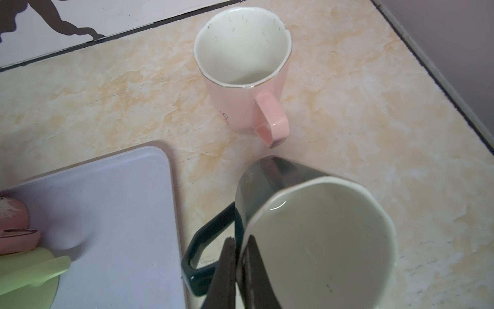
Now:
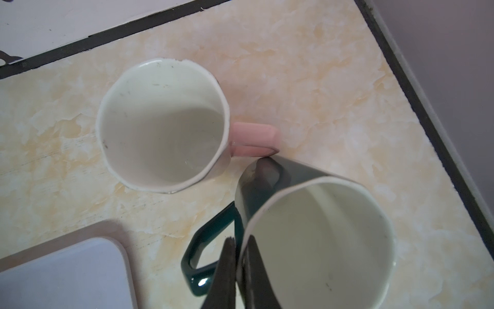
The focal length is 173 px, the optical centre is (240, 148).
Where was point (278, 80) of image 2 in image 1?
[301, 45]
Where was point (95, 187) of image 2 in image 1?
[149, 116]
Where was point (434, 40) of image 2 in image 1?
[437, 16]
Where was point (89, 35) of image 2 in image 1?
[154, 22]
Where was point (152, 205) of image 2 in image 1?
[193, 130]
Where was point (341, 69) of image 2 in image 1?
[354, 37]
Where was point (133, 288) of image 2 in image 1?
[172, 191]
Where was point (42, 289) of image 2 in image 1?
[100, 187]
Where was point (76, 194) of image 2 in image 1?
[134, 121]
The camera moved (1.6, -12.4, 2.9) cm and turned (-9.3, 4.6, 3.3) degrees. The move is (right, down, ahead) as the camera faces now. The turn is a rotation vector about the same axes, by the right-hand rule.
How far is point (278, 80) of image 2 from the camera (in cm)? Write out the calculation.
Match in image 1: (301, 45)
Lens distortion: small, but non-square pixels can throw off triangulation
Estimated depth ≈ 23.4 cm
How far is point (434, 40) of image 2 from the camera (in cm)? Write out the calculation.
Match in image 1: (437, 16)
Lens distortion: small, but non-square pixels can throw off triangulation
Estimated depth ≈ 23.8 cm
